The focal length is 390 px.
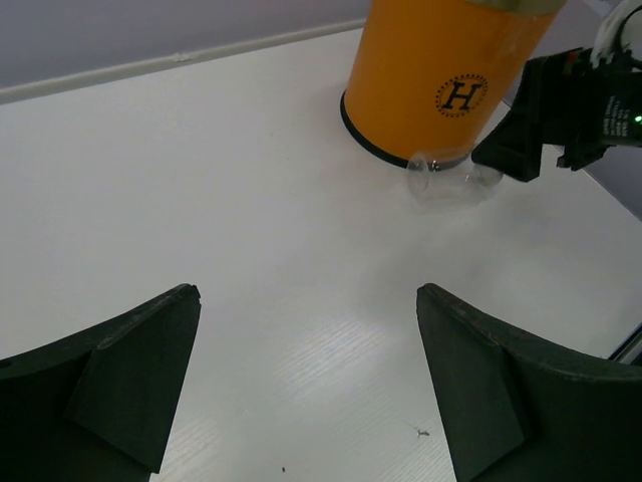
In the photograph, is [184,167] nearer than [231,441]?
No

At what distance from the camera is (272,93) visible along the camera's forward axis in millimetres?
624

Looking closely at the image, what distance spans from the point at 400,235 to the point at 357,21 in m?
0.521

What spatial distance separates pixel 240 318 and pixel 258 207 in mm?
151

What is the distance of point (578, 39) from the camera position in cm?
64.8

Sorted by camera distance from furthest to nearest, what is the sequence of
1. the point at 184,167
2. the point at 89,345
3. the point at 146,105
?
the point at 146,105, the point at 184,167, the point at 89,345

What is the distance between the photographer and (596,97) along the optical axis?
0.302 m

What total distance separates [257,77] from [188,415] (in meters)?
0.513

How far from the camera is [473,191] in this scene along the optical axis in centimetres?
59.2

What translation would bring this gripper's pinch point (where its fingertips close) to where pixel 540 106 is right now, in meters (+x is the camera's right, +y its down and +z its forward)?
(0.177, -0.127, 0.159)

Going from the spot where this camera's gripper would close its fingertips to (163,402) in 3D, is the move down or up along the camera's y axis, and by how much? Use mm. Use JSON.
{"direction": "down", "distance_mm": 30}

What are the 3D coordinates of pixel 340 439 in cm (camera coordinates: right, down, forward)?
(1.6, 18.6, 37.8)

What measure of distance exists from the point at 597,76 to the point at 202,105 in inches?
19.24

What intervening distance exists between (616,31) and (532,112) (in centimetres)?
7.8

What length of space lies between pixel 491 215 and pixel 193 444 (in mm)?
480

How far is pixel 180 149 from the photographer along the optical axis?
1.731 feet

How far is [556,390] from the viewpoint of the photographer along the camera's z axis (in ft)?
0.211

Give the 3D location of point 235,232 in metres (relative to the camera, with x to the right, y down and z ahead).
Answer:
(-0.107, -0.017, 0.476)

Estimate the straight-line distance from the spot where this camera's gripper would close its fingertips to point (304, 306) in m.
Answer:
0.297

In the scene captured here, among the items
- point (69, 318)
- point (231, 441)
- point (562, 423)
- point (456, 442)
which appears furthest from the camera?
point (69, 318)

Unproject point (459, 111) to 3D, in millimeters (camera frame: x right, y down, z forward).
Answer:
(178, -176, 509)

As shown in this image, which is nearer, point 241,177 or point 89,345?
point 89,345

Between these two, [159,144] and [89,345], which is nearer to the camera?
[89,345]

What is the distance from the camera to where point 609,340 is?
496 mm

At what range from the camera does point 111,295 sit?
40.8 centimetres

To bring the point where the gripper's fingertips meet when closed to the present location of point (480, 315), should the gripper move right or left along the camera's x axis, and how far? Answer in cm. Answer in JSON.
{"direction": "right", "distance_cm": 4.9}

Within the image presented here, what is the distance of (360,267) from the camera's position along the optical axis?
1.586ft
